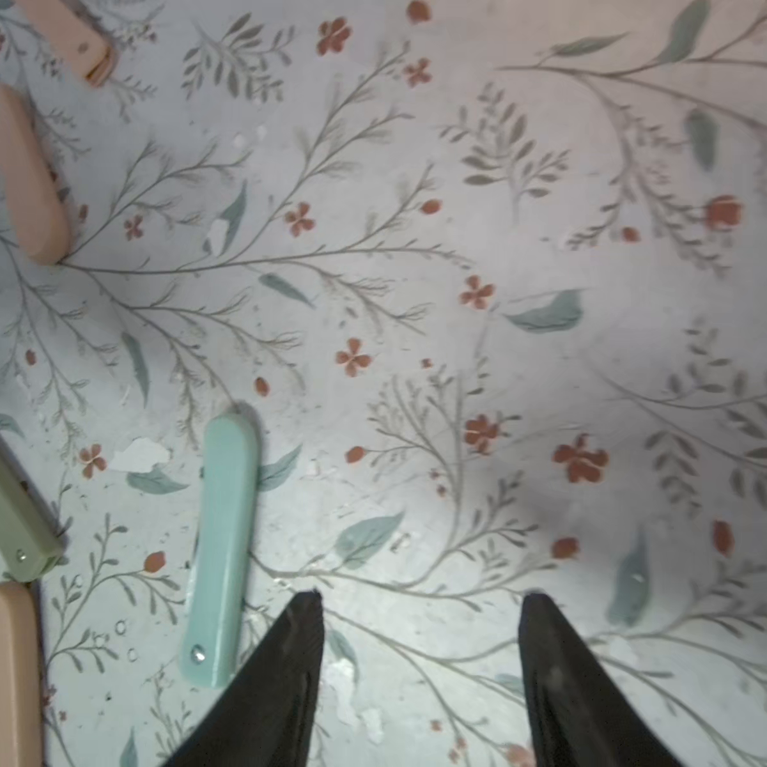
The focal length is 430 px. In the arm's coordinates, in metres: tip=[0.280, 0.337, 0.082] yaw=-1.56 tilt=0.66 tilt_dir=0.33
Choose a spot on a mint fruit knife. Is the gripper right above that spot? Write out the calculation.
Mint fruit knife: at (231, 443)
Going straight down, the gripper lands at: (465, 552)
Gap right in the image ≈ -0.094 m
Gap up in the image ≈ 0.037 m
Image right, in the arm's axes = (cos(yaw), sin(yaw)) = (cos(-1.56), sin(-1.56)) = (0.011, -1.000)
Image up, in the arm's axes = (-sin(yaw), cos(yaw)) = (1.000, 0.011)
Move = gap right · image right + gap up · image up = -0.094 · (0.011, -1.000) + 0.037 · (1.000, 0.011) = (0.036, 0.094) m
New position = tip + move = (0.280, 0.337) + (0.036, 0.094) = (0.316, 0.431) m
Length of the move = √(0.036² + 0.094²) = 0.101 m
Lined up (within 0.02 m)? 0.101 ≥ 0.02, so no
